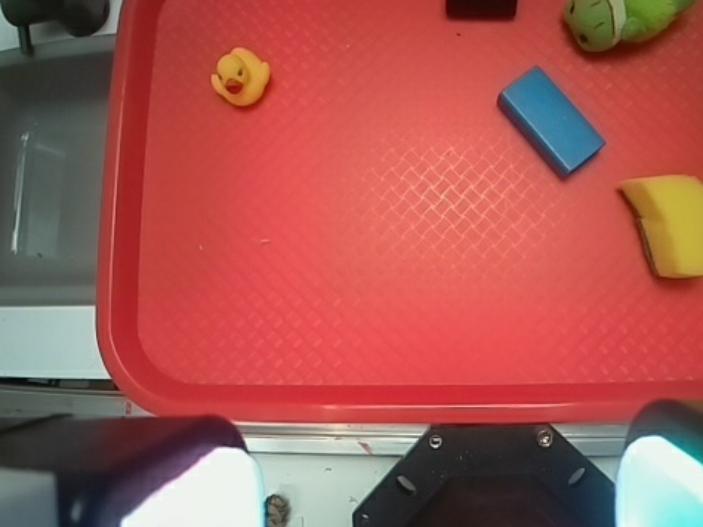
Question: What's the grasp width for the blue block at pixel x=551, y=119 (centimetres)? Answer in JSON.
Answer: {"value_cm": 3.2}

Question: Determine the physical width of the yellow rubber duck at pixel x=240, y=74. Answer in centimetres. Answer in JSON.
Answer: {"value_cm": 3.0}

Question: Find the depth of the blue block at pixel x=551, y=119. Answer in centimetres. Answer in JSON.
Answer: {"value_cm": 27.5}

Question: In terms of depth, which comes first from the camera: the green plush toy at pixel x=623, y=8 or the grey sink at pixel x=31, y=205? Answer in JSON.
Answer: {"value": "green plush toy"}

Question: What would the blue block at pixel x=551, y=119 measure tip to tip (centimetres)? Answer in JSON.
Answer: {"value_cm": 6.1}

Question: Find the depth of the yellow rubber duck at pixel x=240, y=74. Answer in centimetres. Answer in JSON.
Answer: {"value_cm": 28.0}

